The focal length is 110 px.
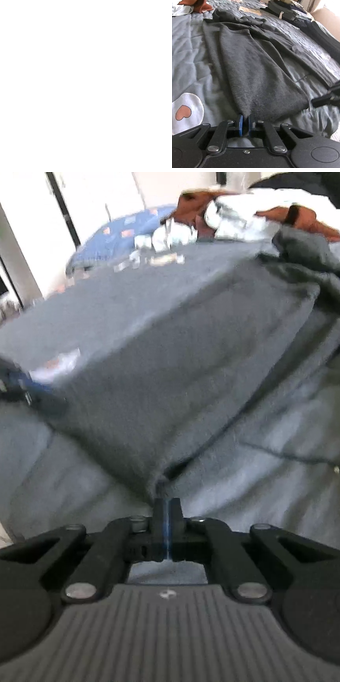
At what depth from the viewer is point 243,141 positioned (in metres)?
0.137

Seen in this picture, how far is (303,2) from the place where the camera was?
1474 millimetres

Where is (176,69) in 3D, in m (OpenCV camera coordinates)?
(-0.152, -0.030, 0.179)

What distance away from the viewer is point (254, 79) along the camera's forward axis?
0.218m

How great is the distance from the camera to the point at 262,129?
9.6 cm

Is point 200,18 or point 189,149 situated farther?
point 200,18

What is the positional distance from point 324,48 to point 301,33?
0.188m

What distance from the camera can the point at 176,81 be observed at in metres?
0.162

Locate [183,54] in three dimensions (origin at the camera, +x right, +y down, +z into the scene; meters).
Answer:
(-0.163, -0.071, 0.214)

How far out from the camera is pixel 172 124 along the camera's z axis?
114 mm

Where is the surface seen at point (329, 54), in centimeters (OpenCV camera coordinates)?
(48.3, -19.5, 60.5)

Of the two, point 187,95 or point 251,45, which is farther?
point 251,45

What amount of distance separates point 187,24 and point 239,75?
0.322m

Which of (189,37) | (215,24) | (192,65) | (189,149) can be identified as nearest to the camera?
(189,149)

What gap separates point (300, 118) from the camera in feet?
0.659

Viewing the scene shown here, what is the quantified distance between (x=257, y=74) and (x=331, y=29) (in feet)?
5.803

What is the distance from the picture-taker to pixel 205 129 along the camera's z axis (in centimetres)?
8.0

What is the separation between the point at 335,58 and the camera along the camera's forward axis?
1.912ft

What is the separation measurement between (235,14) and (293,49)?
1.411ft

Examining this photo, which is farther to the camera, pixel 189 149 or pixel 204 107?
pixel 204 107

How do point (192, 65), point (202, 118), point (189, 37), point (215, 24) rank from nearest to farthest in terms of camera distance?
point (202, 118)
point (192, 65)
point (189, 37)
point (215, 24)

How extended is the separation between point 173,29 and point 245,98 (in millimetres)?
349

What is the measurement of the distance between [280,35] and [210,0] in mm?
794
